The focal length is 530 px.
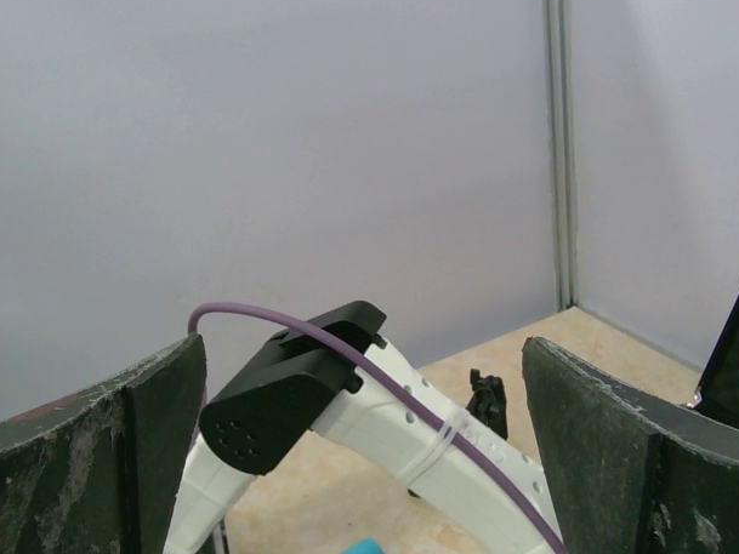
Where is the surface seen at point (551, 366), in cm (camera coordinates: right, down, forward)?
(4.4, 2.2, 12.6)

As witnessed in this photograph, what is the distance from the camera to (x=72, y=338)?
0.744 metres

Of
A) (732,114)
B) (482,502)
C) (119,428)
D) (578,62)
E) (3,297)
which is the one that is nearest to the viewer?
(119,428)

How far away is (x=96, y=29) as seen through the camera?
63.6 cm

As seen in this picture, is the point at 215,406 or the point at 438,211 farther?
the point at 438,211

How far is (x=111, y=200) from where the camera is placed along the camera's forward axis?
70.5 cm

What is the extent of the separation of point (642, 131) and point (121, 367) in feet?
2.813

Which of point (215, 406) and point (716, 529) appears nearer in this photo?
point (716, 529)

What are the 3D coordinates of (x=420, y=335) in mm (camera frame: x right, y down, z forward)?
(94, 107, 965)

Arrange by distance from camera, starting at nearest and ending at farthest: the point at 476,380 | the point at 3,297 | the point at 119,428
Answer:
the point at 119,428 → the point at 476,380 → the point at 3,297

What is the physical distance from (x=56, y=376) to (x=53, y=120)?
357 millimetres

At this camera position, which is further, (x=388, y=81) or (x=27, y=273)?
(x=388, y=81)

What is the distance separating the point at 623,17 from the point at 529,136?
22.6 centimetres

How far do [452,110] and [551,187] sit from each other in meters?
0.259

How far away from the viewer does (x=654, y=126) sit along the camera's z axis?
756 mm

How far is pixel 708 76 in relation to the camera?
664mm

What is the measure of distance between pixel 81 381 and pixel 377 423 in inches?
24.49

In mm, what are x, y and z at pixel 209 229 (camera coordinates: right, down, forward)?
(-232, -68, 765)

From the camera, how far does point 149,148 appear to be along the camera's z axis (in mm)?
700

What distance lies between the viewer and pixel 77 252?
2.332 ft

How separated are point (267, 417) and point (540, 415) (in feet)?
0.756

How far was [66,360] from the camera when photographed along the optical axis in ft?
2.466

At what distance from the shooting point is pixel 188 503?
0.438 meters
